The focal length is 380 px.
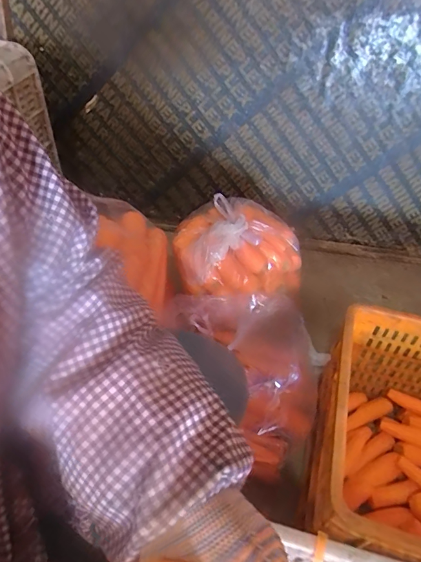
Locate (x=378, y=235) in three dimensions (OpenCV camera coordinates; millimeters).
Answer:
(462, -125, 1047)

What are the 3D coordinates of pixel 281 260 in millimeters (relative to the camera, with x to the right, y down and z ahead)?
(134, -40, 717)

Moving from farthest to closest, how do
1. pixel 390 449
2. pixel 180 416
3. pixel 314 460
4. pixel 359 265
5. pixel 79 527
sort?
1. pixel 359 265
2. pixel 390 449
3. pixel 314 460
4. pixel 79 527
5. pixel 180 416

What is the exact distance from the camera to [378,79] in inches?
33.67

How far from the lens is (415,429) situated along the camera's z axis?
66.1 centimetres

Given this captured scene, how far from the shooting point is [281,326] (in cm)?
64.0

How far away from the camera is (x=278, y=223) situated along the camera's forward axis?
0.751 meters

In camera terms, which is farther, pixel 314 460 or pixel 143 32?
pixel 143 32

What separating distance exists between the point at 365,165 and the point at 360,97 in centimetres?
15.6

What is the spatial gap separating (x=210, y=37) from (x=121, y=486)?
98.4 cm

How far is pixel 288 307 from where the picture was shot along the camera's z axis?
0.646 meters

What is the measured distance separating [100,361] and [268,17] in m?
0.914

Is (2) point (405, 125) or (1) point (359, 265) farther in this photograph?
(1) point (359, 265)

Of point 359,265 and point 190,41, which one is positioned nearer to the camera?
point 190,41

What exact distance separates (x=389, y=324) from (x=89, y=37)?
0.964 meters

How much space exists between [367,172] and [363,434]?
61.7cm

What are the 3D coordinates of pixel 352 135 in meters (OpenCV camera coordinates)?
(0.338, -0.347, 0.908)

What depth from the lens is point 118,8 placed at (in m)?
0.916

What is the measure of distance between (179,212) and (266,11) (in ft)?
1.722

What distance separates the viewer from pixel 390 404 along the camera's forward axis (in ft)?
2.354

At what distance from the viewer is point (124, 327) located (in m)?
0.272

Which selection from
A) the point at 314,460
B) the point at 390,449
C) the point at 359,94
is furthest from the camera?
the point at 359,94

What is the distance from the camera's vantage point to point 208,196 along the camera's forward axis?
42.12 inches
